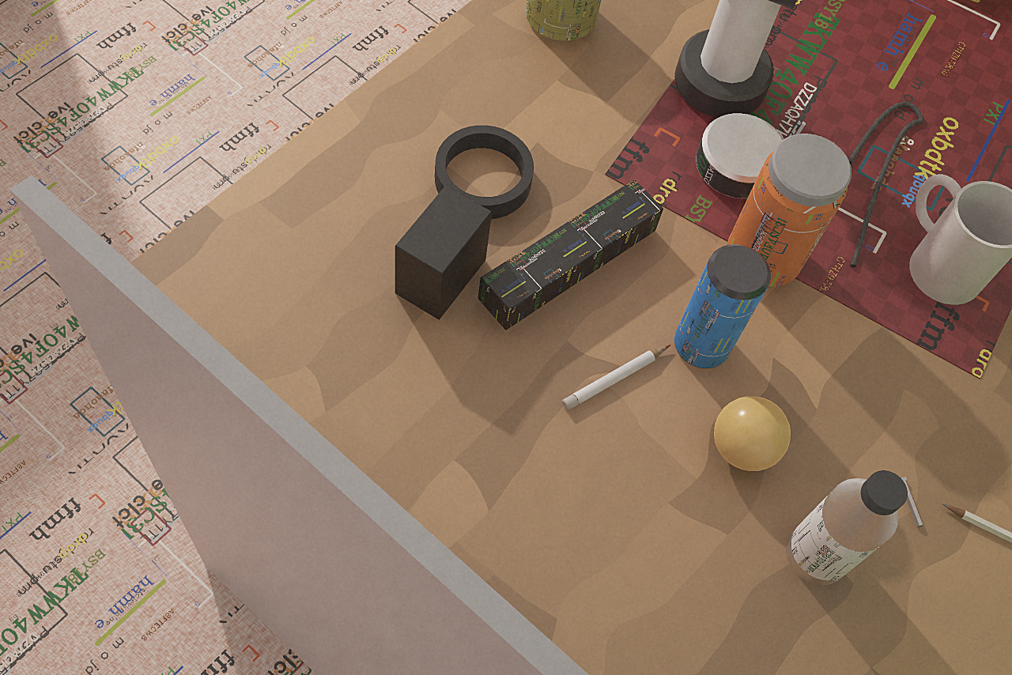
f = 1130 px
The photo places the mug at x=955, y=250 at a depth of 102 centimetres.
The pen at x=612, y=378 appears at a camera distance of 100 centimetres.
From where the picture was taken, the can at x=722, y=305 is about 93 centimetres away.
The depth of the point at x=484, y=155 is 112 centimetres.
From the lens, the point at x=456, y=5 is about 232 centimetres away.
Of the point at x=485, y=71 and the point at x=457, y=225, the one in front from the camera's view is the point at x=457, y=225.
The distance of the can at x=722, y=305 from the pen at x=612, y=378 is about 13 centimetres.
